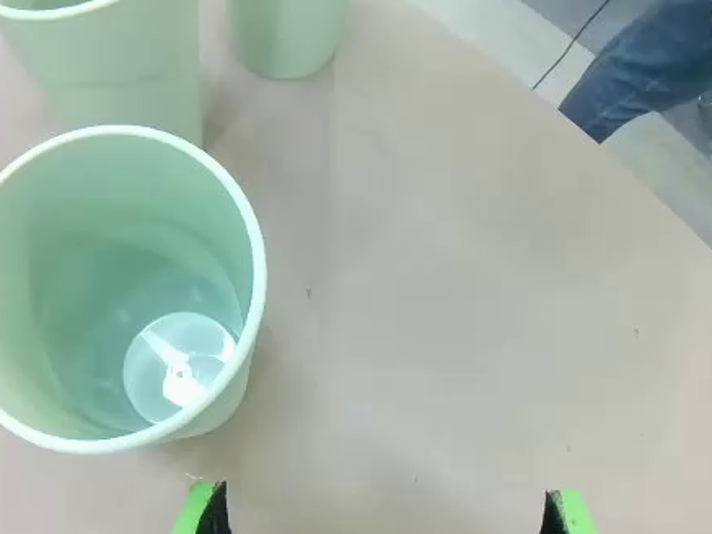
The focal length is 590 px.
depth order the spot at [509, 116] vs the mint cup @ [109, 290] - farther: spot at [509, 116]
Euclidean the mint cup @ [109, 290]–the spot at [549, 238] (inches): 9.7
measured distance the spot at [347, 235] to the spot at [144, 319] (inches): 4.7
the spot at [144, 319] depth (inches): 11.1
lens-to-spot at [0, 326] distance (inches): 6.1
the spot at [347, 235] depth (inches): 12.7
